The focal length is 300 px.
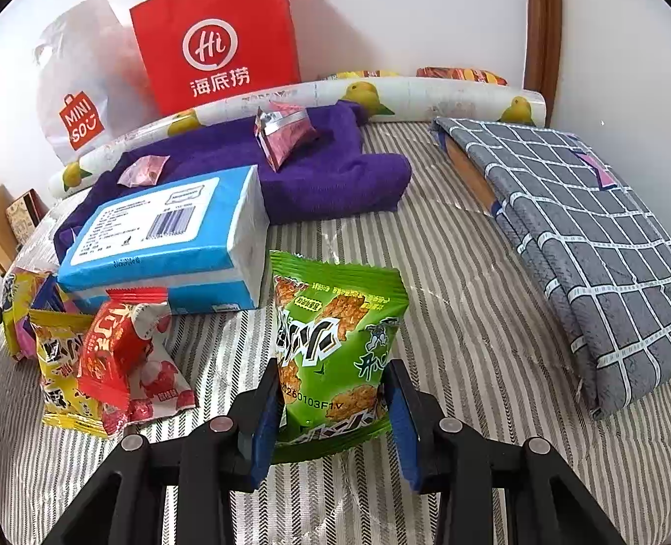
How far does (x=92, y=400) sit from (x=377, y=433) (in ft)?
0.54

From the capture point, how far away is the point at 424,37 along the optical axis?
414 millimetres

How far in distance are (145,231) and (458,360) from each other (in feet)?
0.65

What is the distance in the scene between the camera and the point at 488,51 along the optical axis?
0.42 metres

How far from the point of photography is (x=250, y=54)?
0.34 m

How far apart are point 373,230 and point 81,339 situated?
22.3 centimetres

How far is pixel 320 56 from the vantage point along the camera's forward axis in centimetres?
44.2

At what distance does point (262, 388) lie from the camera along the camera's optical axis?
0.09 meters

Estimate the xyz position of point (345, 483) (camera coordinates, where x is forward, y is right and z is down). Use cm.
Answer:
(11.4, 0.4, 9.5)

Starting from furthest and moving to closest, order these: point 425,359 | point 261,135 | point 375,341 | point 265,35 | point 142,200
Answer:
point 265,35 > point 261,135 > point 142,200 > point 425,359 > point 375,341

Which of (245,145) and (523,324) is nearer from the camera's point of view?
(523,324)

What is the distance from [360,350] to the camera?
8.7 cm

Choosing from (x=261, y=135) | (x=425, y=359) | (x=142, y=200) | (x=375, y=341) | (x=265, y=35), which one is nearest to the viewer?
(x=375, y=341)

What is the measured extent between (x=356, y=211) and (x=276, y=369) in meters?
0.16

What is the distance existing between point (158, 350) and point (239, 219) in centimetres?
8.7

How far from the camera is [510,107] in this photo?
0.35 metres

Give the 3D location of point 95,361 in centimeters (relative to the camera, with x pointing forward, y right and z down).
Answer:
(11.7, -12.6, 4.5)

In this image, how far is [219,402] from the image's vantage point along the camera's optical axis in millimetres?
144

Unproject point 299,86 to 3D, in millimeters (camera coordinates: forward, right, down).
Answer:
(349, -47, -250)

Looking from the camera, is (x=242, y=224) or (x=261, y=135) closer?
(x=242, y=224)

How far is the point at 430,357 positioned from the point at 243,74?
430mm

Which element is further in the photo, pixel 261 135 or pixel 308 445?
pixel 261 135

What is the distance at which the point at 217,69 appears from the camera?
345mm
